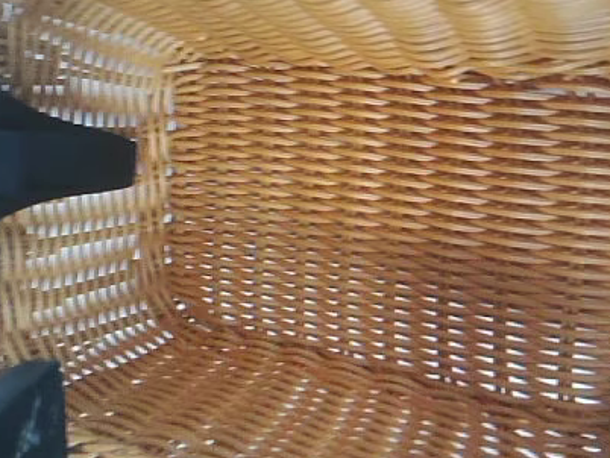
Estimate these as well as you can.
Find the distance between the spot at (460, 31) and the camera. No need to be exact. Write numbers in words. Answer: Twenty-three centimetres.
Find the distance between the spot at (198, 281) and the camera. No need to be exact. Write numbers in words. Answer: Thirty-six centimetres.
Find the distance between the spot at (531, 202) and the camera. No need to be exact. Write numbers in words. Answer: Twenty-seven centimetres.
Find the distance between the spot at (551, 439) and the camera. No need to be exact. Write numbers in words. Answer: Twenty-seven centimetres.
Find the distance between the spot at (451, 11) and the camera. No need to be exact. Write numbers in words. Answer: Twenty-two centimetres.
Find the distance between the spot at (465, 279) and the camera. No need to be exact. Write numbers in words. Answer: Twenty-nine centimetres.
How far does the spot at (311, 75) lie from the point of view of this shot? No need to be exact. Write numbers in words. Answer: Thirty-two centimetres.
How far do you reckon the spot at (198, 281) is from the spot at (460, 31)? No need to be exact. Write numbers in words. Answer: Eighteen centimetres.
